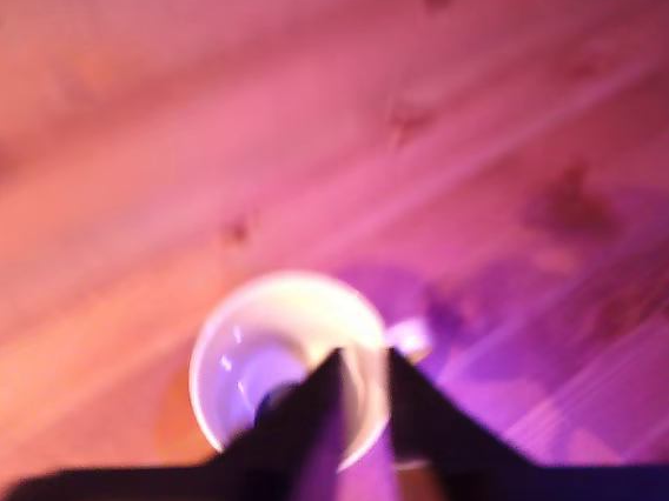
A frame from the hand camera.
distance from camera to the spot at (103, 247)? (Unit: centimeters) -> 32.6
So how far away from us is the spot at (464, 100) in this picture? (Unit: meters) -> 0.404
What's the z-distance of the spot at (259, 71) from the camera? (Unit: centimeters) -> 39.7
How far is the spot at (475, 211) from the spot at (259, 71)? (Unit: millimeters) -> 189
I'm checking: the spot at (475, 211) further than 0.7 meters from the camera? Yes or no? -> no
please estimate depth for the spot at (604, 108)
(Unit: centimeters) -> 41.4
